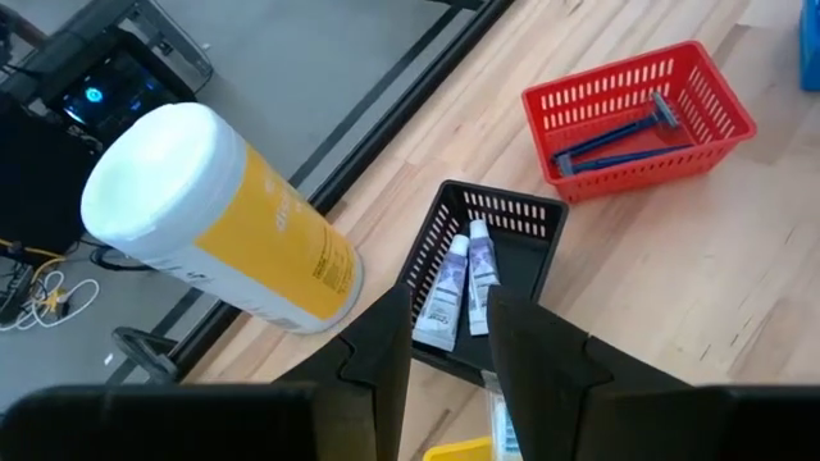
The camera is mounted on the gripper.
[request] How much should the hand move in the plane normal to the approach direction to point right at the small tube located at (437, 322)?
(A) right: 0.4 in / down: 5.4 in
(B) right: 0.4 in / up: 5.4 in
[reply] A
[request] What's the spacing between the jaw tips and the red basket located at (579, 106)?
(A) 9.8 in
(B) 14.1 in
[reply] B
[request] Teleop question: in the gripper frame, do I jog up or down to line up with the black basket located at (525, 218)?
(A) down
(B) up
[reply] A
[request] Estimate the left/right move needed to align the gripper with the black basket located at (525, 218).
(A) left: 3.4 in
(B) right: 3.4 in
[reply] B
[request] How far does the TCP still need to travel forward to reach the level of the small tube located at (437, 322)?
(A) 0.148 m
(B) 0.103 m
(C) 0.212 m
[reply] C
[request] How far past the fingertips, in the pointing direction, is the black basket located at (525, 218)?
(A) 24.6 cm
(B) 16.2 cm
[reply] A
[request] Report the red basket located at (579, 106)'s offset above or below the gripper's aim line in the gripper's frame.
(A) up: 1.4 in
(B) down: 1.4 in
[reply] A
